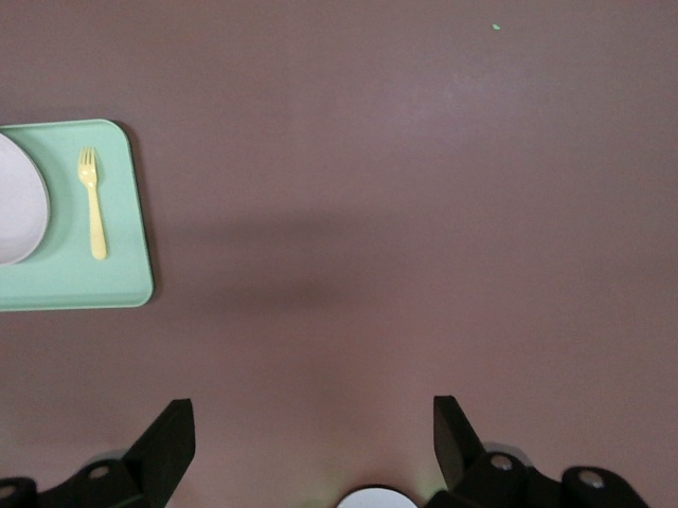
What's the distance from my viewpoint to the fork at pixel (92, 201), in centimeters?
About 56.6 cm
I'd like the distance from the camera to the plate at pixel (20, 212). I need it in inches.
About 23.0 in
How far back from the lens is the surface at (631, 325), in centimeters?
About 55.1 cm
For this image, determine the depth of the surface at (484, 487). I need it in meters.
About 0.094 m
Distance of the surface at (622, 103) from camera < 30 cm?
No
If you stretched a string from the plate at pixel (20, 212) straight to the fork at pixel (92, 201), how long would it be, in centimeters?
About 11.7 cm
